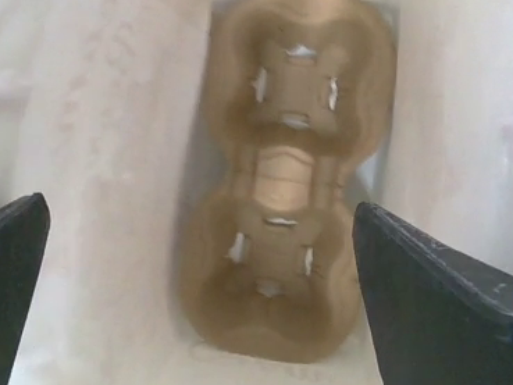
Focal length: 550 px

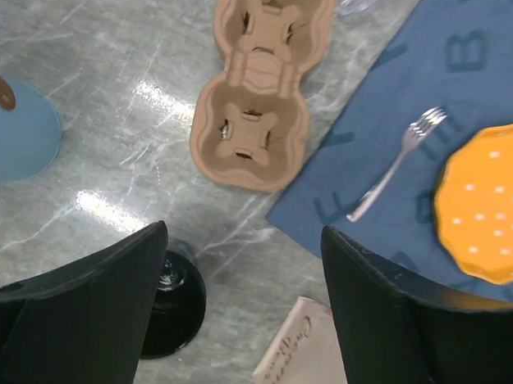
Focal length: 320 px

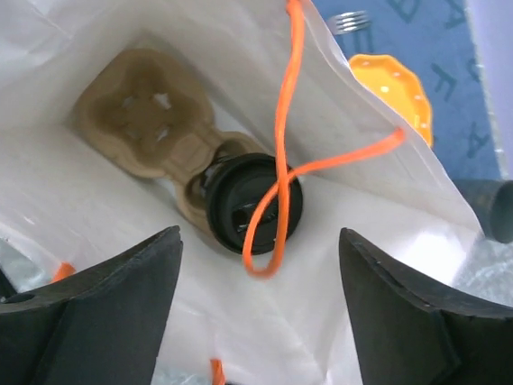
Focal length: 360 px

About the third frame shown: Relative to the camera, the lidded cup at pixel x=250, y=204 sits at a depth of 29.0 centimeters.
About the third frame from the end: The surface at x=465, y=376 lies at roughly 8.7 centimeters from the camera.
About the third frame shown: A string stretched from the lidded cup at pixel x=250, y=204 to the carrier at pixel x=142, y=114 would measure 16.6 centimeters.
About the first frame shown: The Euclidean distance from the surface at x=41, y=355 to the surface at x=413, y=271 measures 13.2 centimeters.
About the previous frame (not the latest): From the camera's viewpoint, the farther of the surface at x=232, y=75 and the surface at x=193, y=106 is the surface at x=193, y=106.
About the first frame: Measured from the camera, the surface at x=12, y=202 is 13.7 centimeters away.
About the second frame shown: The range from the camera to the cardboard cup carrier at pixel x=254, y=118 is 33.1 centimeters.
